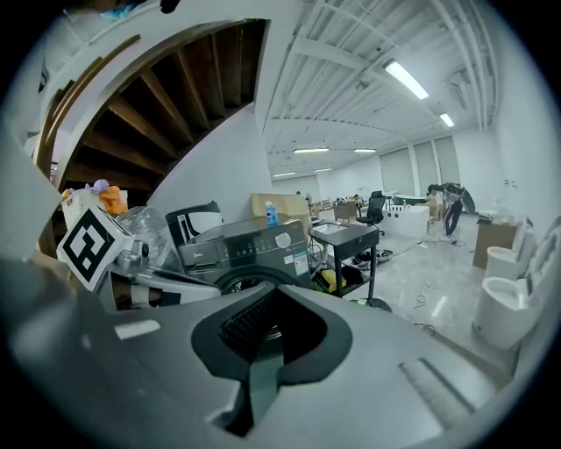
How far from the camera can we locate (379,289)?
1.224m

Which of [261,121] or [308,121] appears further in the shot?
[308,121]

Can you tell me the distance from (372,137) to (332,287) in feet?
14.921

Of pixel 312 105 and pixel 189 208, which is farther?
pixel 312 105

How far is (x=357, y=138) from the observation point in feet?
10.859

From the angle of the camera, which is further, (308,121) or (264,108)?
(308,121)

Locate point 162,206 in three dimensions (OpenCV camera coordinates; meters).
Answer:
(-1.429, -0.160, 1.291)

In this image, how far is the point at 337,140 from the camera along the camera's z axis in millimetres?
3480

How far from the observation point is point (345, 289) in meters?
1.018

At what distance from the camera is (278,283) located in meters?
0.555

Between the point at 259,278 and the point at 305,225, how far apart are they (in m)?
0.781

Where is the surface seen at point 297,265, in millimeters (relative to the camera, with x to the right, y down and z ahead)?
(76, 200, 557)

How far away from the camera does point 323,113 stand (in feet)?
7.002

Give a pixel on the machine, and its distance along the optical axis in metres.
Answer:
[255, 245], 0.518 metres

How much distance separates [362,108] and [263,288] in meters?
3.324

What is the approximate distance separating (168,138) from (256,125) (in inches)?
44.81

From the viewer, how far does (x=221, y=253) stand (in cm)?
50.3

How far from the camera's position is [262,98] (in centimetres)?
132.9
